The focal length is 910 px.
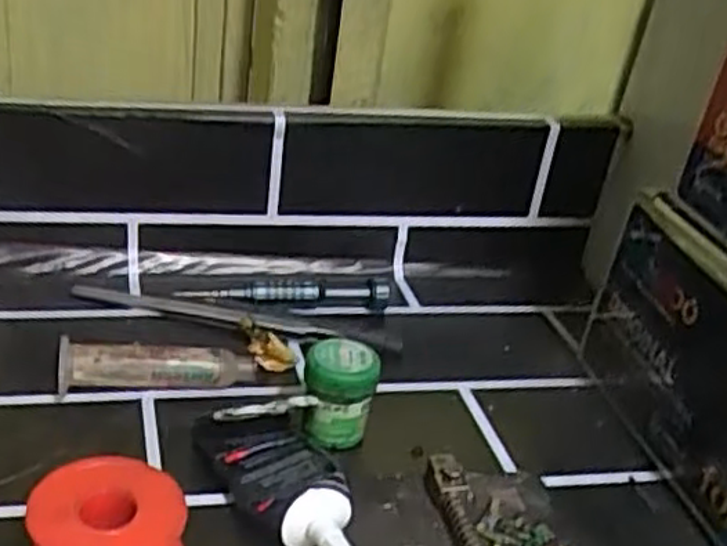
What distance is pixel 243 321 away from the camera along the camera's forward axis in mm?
451

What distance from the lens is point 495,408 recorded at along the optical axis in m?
0.44

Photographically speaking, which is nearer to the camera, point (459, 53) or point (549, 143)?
point (549, 143)

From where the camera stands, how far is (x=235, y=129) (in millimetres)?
482

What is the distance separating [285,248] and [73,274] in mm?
118

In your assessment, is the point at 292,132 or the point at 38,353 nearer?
the point at 38,353

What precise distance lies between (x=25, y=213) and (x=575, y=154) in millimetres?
307

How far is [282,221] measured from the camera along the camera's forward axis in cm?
50.7

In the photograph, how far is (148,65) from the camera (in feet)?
3.34

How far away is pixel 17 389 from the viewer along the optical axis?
0.39 meters

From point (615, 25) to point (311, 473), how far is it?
839mm

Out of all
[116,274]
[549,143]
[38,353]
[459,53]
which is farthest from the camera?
[459,53]

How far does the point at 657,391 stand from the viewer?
0.41 metres

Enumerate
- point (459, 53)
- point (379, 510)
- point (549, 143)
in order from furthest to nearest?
point (459, 53)
point (549, 143)
point (379, 510)

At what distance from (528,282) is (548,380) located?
0.10 m

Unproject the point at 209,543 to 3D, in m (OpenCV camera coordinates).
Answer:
(-0.057, 0.101, 0.329)

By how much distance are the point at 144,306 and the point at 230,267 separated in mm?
62

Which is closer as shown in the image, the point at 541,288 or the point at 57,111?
the point at 57,111

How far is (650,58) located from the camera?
0.53 meters

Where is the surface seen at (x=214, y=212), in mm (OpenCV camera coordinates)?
(-80, -32, 492)

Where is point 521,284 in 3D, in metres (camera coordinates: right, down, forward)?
(0.093, 0.008, 0.555)

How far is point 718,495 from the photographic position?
369mm

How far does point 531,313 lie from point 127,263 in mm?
226
